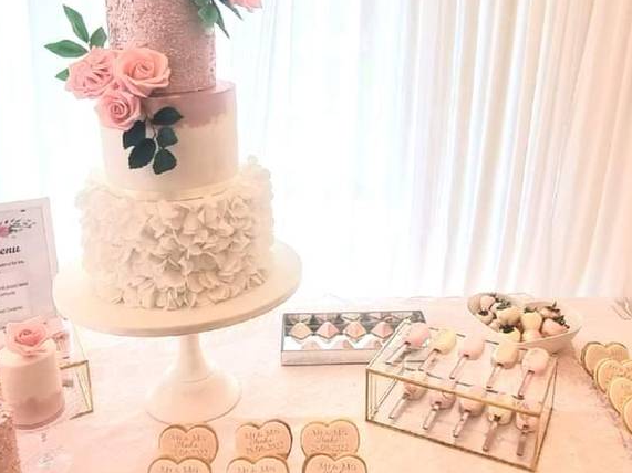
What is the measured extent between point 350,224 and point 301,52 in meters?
0.43

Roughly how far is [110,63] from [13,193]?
37.9 inches

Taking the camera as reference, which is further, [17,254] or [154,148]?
[17,254]

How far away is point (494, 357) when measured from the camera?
1.21 metres

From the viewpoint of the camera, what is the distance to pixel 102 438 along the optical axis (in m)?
1.12

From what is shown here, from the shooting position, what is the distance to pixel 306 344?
137 centimetres

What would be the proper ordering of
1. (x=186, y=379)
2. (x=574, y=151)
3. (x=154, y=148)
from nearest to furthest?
(x=154, y=148), (x=186, y=379), (x=574, y=151)

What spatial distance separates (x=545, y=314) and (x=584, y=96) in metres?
0.51

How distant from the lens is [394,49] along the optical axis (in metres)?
1.65

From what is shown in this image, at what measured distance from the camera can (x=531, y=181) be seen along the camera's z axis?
168 centimetres

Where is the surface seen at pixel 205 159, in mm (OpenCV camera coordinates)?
(-164, -113, 1048)

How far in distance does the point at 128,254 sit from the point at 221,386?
32cm

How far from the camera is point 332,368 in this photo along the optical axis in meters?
1.32

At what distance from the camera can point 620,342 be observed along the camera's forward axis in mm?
1402

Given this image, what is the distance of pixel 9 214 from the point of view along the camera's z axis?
122cm

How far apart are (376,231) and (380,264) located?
0.09 meters

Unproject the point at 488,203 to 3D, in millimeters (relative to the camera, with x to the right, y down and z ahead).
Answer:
(416, -77, 1713)

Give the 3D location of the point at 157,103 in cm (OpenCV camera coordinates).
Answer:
(-22, -19, 101)

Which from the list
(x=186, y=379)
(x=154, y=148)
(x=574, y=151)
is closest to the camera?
(x=154, y=148)

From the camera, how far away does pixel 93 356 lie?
1.37 meters

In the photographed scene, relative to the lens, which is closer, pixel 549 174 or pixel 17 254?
pixel 17 254

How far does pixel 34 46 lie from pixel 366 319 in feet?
3.24

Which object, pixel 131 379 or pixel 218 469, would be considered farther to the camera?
pixel 131 379
